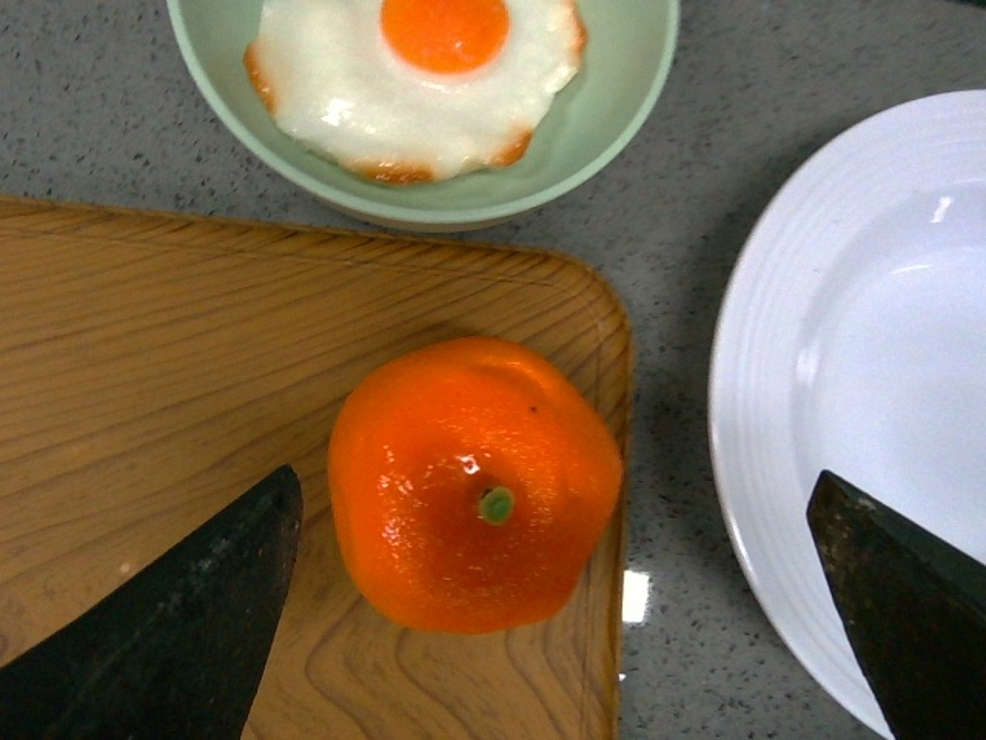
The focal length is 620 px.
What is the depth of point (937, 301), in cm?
22.7
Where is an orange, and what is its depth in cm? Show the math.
Location: (476, 480)
Endpoints: (333, 513), (619, 456)
Apparent span = sqrt((619 - 333)^2 + (513 - 456)^2) = 292 px
True span ≈ 6.8 cm
Distance = focal length * true span / apparent span = 620 * 6.8 / 292 = 14.4 cm
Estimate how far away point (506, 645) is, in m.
0.187
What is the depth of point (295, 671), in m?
0.178
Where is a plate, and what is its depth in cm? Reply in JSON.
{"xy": [863, 339], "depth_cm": 22.2}
